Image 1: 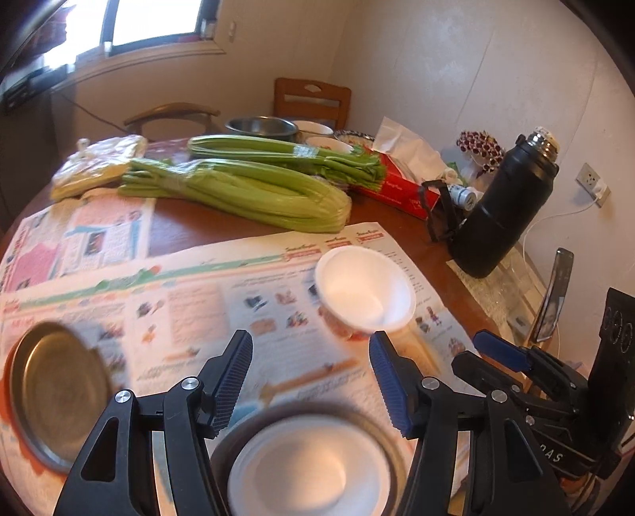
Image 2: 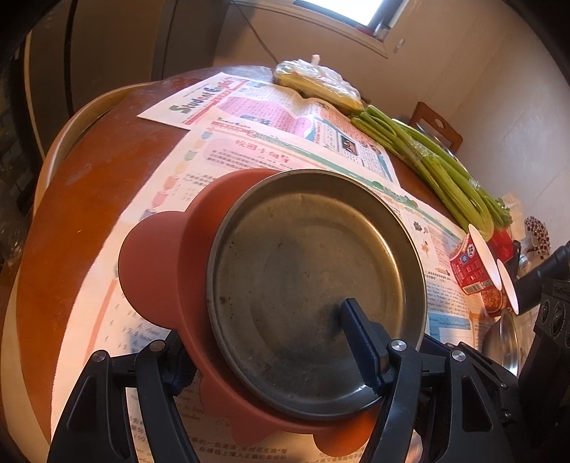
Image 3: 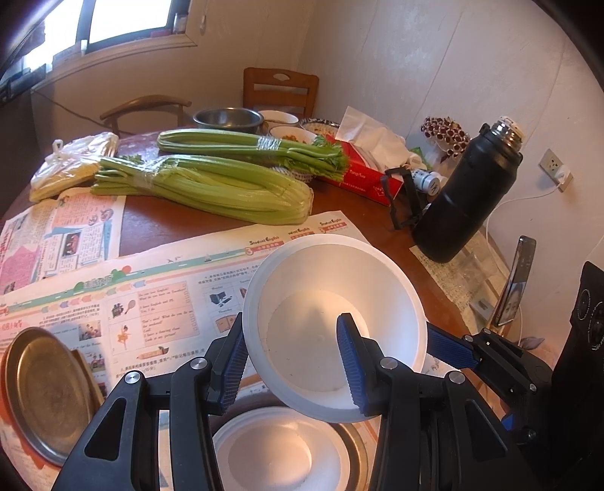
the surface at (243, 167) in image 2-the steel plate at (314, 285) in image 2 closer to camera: steel plate at (314, 285) in image 2
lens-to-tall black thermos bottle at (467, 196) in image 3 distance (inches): 11.3
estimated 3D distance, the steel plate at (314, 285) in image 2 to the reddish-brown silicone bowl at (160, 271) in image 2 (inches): 3.0
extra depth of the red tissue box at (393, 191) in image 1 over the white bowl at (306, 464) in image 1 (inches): 10.7
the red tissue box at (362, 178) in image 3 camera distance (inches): 16.4
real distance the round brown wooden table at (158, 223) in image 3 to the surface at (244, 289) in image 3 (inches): 6.6
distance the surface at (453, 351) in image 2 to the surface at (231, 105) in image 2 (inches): 13.6
